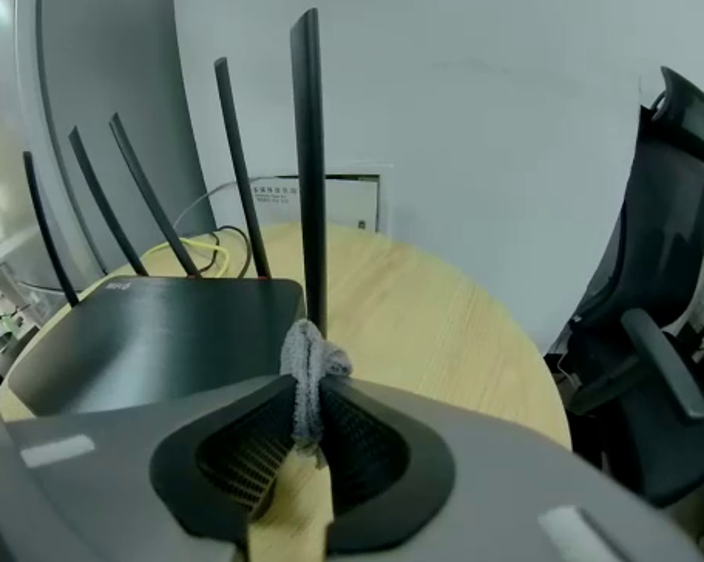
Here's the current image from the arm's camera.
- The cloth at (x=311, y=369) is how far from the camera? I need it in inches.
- 4.2 in
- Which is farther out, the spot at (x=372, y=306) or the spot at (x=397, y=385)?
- the spot at (x=372, y=306)
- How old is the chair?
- Can't tell from the photo.
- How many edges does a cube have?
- A cube has 12 edges.
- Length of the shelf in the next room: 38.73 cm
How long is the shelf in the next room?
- 38.73 cm
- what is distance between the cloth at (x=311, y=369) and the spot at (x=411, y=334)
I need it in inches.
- 4.8 in
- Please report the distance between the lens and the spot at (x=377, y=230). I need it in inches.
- 16.3 in
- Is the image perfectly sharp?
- No, it's a bit soft.
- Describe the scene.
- A gripper holds a bunched grey cloth above a round, light wooden table. A black router with several upright antennas sits on the left of the table, with cables behind it. A pale wall is in the background, and a black office chair stands on the right.
